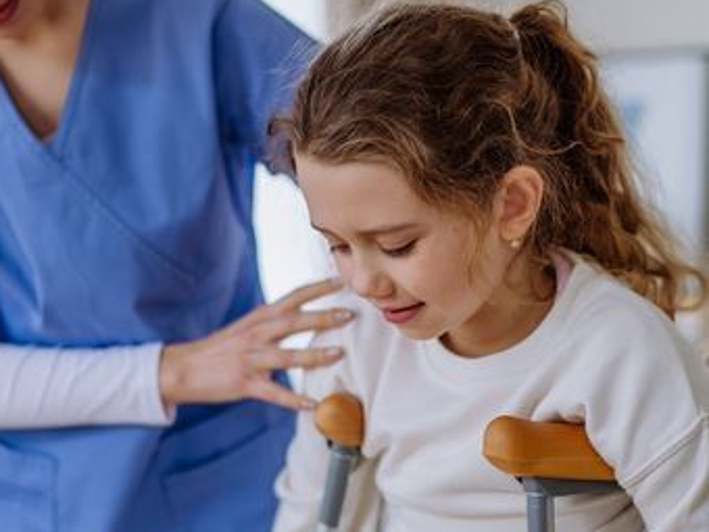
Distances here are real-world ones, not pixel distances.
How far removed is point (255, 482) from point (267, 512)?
3 cm

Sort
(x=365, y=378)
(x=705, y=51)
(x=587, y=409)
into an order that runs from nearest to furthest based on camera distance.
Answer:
(x=587, y=409), (x=365, y=378), (x=705, y=51)

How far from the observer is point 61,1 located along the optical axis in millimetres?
1021

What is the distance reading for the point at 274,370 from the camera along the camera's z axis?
968 millimetres

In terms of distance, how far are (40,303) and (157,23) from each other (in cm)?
25

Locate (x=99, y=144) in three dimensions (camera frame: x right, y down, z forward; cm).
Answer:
(-21, -10, 102)

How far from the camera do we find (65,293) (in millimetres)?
1003

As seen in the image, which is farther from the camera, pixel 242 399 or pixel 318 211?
pixel 242 399

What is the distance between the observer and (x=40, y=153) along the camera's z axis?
3.31 feet

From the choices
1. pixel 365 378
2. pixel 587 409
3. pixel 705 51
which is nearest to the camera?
pixel 587 409

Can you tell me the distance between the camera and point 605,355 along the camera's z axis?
0.79 meters

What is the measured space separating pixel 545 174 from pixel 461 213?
73 mm

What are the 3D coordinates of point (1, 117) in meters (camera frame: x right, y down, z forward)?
(-0.30, -0.12, 1.02)

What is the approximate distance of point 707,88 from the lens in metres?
2.59

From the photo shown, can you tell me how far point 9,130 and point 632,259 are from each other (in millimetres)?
517

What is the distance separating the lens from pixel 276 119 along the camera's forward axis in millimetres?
880

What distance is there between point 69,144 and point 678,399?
0.54 m

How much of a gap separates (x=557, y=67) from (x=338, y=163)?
18 cm

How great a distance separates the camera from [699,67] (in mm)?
2528

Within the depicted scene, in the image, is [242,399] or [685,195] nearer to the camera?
[242,399]

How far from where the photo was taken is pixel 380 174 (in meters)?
0.77

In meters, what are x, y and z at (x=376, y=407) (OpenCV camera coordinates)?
(0.02, 0.11, 0.92)

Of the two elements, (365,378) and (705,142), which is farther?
(705,142)
